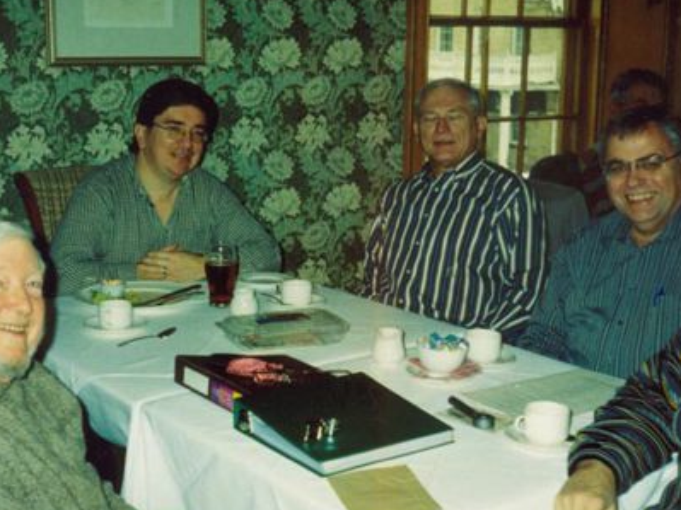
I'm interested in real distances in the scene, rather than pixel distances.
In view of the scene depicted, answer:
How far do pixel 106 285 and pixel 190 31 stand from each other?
1.62m

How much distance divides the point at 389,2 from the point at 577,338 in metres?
2.30

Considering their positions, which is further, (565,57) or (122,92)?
(565,57)

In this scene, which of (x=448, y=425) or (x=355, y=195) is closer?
(x=448, y=425)

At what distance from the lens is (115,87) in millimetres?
3606

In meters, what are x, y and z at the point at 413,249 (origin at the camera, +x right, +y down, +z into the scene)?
(0.23, -0.02, 2.98)

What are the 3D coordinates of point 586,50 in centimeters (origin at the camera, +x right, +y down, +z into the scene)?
(120, -100, 471)

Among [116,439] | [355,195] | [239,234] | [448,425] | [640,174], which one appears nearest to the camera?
[448,425]

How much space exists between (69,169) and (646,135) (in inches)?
78.9

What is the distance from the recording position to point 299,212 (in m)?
4.17

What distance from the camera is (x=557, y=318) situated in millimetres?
2434

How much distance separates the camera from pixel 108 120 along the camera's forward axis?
11.8 feet

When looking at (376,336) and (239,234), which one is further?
(239,234)

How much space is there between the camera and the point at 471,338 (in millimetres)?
1955

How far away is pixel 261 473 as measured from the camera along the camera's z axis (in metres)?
1.40

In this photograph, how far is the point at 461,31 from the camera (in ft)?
14.4

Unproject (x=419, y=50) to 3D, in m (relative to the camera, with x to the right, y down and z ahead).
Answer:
(0.35, -0.91, 4.27)

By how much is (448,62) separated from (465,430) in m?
3.06

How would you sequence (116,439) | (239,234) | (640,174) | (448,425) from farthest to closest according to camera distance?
(239,234) → (640,174) → (116,439) → (448,425)

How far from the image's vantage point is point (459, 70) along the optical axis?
4424 mm

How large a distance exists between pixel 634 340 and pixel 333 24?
7.57ft

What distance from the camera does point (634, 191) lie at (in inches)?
90.0

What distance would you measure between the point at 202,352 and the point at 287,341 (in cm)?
19
